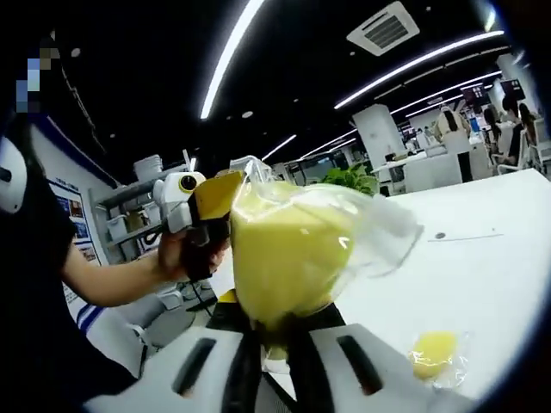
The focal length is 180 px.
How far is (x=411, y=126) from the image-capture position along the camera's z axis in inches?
165.54

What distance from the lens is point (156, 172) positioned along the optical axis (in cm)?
192.8

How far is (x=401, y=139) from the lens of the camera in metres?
4.230

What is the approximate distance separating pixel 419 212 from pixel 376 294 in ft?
1.682

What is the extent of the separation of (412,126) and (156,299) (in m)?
7.099

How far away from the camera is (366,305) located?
33.8cm

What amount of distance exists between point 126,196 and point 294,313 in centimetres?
261.5

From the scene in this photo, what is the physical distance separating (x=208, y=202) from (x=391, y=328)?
381 mm

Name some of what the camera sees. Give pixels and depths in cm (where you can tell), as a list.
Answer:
- green plant (353, 178): 73.3 cm
- smaller bagged yellow block (436, 353)
- yellow silicone block (288, 249): 6.2 cm
- clear plastic bag (379, 228)
- white table (491, 275)

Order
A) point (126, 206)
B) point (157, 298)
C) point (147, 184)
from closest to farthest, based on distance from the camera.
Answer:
point (157, 298)
point (147, 184)
point (126, 206)

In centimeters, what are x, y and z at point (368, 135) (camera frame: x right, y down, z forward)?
(272.8, -204.6, 466.2)

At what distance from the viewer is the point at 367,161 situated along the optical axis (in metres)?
4.932

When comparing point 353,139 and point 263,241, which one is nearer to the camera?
point 263,241

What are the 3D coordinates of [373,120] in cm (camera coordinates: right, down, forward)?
(283.4, -246.8, 437.8)

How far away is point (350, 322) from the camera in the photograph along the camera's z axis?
31.0 cm

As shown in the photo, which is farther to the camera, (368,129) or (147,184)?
(368,129)

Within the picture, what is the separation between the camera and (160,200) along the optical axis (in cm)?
19.8

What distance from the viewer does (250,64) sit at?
6.608ft
